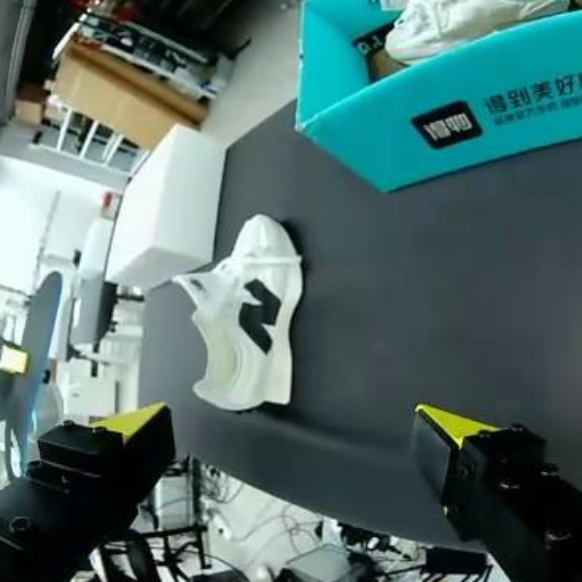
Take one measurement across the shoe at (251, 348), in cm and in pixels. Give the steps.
True size: about 21.5 cm
Opposite edges: (233, 250), (262, 403)
Size in pixels = sqrt((262 - 233)^2 + (403 - 250)^2) = 156 px
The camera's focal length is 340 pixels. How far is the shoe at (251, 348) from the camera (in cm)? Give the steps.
Depth = focal length * true size / size in pixels = 340 * 21.5 / 156 = 46.9 cm
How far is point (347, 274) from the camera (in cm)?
42.3
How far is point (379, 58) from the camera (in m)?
0.43
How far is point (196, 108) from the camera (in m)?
3.03
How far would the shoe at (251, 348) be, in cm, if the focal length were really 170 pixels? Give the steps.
Depth = focal length * true size / size in pixels = 170 * 21.5 / 156 = 23.4 cm
